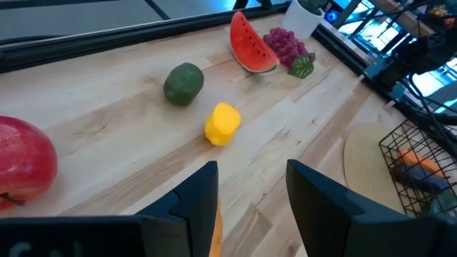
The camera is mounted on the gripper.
**Question:** How far is the red apple near (27,150) from the end effector fingertips? I need it in mm. No need to be exact.
**Answer:** 194 millimetres

**Question:** In the picture from the camera on the wrist, what's the up/down difference between the watermelon slice near (255,57) and the gripper's direction line? I need it in mm. No need to be exact.
**Answer:** 37 millimetres up

**Question:** How big a vertical shift, in the gripper's frame, aims the gripper at the avocado near (183,85)? I need it in mm. No need to be exact.
**Answer:** 5 millimetres up

**Question:** what sideways move puts the gripper in line with the avocado near (183,85)? I need it in mm. No need to be exact.
**Answer:** 78 millimetres to the left

